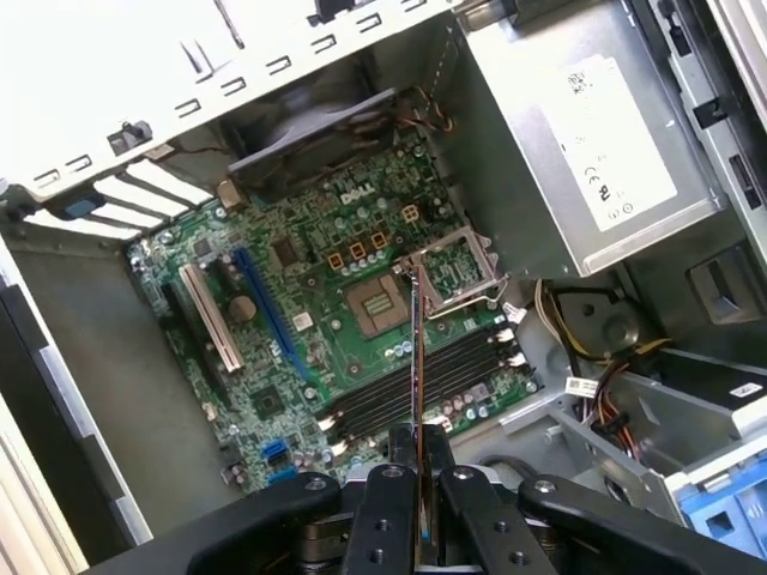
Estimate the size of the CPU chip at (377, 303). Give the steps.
True size ≈ 4.0 cm
Opposite edges: (366, 280), (389, 328)
Size in the image = √((389 - 366)² + (328 - 280)²) = 53 px
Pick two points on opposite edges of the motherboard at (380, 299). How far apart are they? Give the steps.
True size ≈ 24.9 cm
Opposite edges: (186, 376), (491, 255)
Size in the image = √((491 - 186)² + (376 - 255)²) = 328 px
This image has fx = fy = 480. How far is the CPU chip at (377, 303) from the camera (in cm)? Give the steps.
Depth = focal length · true size / size in the image = 480 · 4.0 / 53 = 36.2 cm
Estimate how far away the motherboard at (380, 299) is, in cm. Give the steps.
Depth = focal length · true size / size in the image = 480 · 24.9 / 328 = 36.4 cm
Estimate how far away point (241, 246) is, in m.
0.358
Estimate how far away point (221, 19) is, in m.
0.363
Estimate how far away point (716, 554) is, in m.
0.081
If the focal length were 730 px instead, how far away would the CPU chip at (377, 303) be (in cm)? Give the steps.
Depth = focal length · true size / size in the image = 730 · 4.0 / 53 = 55.1 cm
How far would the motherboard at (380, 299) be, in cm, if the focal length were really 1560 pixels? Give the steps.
Depth = focal length · true size / size in the image = 1560 · 24.9 / 328 = 118.4 cm
